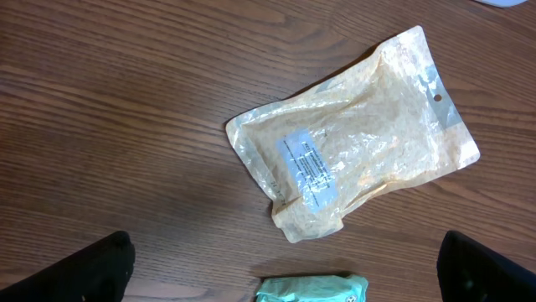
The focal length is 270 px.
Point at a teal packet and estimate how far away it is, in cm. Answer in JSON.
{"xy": [315, 288], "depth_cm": 27.3}
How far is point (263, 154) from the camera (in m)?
0.261
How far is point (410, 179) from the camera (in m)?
0.289
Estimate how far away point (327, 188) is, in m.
0.257
